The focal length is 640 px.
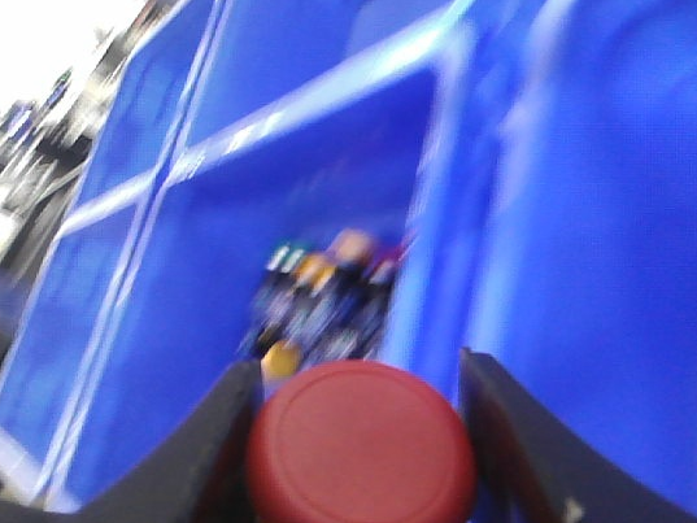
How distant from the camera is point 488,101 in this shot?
0.336m

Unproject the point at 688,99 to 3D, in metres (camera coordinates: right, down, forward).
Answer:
(0.170, -0.081, 0.319)

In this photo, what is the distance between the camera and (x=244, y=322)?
0.689m

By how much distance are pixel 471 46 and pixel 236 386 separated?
0.278 meters

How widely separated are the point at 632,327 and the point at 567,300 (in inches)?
1.89

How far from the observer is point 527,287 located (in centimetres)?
25.1

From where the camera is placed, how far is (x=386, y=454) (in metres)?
0.107

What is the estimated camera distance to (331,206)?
0.607 m

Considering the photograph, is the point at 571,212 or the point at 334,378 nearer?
the point at 334,378

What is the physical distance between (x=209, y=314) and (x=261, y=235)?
4.02 inches

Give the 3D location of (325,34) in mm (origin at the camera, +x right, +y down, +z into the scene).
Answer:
(-29, -282, 784)

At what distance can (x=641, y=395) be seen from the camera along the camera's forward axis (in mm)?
290

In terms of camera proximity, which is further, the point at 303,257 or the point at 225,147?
the point at 303,257

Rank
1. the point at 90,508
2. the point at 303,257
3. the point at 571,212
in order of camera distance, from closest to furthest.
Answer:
the point at 90,508, the point at 571,212, the point at 303,257

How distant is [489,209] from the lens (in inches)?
12.76

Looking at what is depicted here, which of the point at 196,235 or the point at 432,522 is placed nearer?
the point at 432,522

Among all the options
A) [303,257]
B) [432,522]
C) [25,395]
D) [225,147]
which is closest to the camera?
[432,522]

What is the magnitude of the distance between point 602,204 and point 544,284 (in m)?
0.056

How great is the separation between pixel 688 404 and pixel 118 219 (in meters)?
0.699

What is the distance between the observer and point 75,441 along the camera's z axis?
0.582 meters

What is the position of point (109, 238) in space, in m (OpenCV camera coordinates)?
(-0.345, -0.034, 0.926)

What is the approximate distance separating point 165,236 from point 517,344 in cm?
47.5

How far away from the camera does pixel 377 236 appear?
603 mm
